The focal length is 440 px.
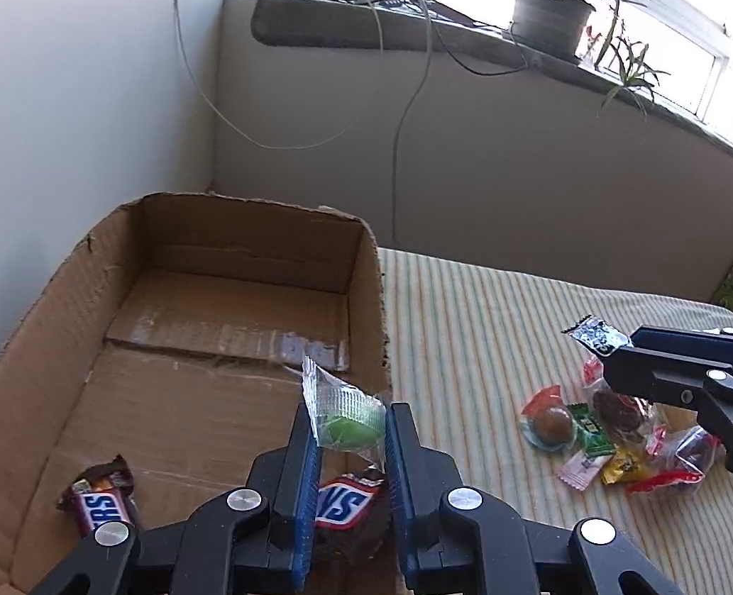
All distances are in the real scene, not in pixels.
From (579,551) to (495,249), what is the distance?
0.73 m

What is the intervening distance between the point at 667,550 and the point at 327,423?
244mm

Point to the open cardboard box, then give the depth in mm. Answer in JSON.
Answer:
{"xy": [221, 372], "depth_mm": 236}

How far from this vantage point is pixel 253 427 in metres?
0.21

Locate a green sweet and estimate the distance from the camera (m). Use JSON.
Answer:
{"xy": [345, 425], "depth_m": 0.109}

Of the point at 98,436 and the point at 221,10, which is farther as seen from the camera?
the point at 221,10

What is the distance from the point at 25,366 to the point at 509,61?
67.2 cm

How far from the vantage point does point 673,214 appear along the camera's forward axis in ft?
2.35

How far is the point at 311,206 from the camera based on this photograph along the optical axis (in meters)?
0.71

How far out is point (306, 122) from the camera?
624 millimetres

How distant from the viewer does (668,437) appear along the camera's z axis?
0.23m

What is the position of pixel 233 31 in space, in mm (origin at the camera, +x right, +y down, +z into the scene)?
(-192, -392, 534)

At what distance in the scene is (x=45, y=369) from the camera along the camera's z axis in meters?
0.17

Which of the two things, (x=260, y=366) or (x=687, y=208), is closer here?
(x=260, y=366)

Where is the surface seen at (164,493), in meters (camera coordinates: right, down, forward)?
(-0.093, 0.091, 0.172)

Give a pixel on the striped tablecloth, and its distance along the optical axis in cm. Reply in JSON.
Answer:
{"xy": [504, 344], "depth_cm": 30.9}

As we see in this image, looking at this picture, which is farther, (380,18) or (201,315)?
(380,18)

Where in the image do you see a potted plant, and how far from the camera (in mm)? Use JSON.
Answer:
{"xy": [550, 10], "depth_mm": 533}

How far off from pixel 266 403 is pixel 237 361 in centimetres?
3.4

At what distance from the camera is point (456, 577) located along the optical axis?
0.07 metres

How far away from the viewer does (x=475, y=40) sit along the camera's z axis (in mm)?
545
